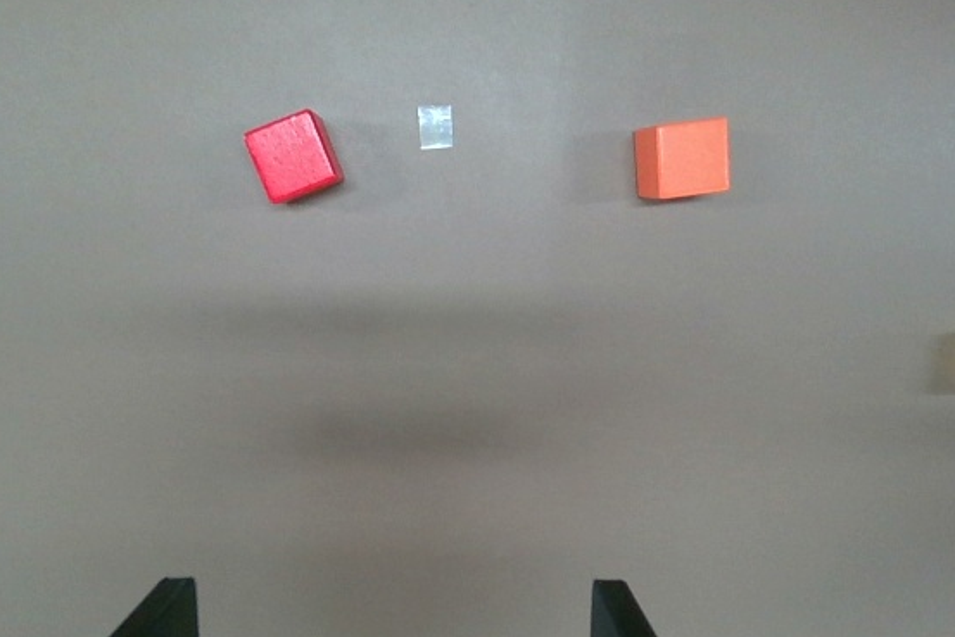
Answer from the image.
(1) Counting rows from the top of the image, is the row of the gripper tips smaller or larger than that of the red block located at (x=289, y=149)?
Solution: The row number is larger for the gripper tips.
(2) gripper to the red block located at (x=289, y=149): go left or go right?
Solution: It's left for the red block located at (x=289, y=149).
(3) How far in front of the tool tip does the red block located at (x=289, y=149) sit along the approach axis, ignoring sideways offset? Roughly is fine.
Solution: Roughly 30 cm ahead of the tips.
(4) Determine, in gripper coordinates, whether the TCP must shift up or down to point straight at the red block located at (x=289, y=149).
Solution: Move up.
